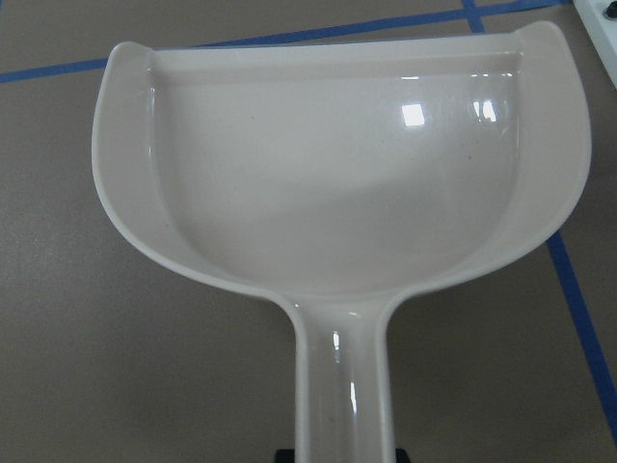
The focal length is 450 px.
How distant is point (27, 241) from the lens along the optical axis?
299mm

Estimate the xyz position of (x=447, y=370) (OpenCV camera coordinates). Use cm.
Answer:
(7.8, 7.6, 25.0)

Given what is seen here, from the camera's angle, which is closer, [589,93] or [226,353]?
[226,353]

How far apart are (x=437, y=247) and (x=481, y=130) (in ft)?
0.242

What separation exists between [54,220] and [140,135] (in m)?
0.111

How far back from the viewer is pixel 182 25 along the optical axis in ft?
1.183

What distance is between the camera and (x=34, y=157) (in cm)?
32.4

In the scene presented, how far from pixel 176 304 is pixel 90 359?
5.9 centimetres

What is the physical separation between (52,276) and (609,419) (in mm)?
337

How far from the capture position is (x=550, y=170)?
0.692ft

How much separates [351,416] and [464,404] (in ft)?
0.412

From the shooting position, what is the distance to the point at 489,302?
0.263 m

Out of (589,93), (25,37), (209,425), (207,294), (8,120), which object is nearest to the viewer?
(209,425)

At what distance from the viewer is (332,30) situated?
1.138 feet

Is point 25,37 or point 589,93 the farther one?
point 25,37

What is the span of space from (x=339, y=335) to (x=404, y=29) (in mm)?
275

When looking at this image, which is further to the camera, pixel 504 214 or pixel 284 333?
pixel 284 333

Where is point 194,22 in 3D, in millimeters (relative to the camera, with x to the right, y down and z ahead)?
(-92, -170, 361)

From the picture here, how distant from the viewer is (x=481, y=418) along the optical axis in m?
0.241

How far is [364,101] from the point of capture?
0.256m

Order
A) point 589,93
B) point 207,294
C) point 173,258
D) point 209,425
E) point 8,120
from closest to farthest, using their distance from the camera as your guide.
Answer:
point 173,258 → point 209,425 → point 207,294 → point 589,93 → point 8,120

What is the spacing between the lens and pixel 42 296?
28.4 cm

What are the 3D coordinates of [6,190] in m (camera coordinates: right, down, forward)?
(-0.214, -0.031, 0.315)
